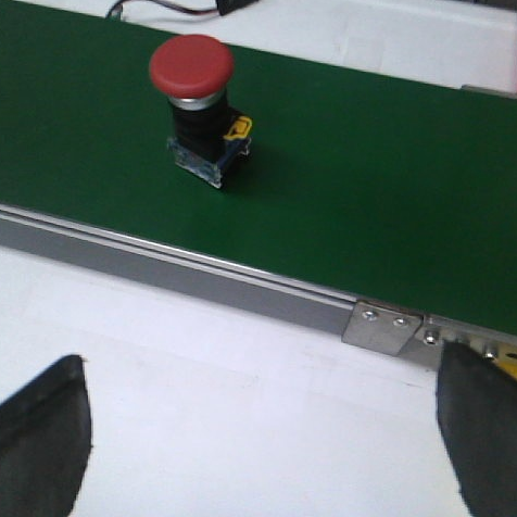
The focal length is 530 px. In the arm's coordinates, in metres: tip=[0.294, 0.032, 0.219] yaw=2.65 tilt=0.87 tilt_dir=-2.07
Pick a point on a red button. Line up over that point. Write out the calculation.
Red button: pixel (190, 66)
Spot straight below the gripper: (271, 486)
Error right in the image ≈ -0.032 m
Error up in the image ≈ 0.151 m
Image right, in the arm's axes = (cos(yaw), sin(yaw)) = (cos(2.65), sin(2.65)) = (-0.882, 0.472)
Image up, in the arm's axes = (-sin(yaw), cos(yaw)) = (-0.472, -0.882)
Move = error right · image right + error up · image up = -0.032 · (-0.882, 0.472) + 0.151 · (-0.472, -0.882) = (-0.043, -0.148) m
New position = tip + move = (0.294, 0.032) + (-0.043, -0.148) = (0.251, -0.116) m
Length of the move = √((-0.043)² + (-0.148)²) = 0.154 m
Already lined up (within 0.02 m)? 0.154 ≥ 0.02, so no
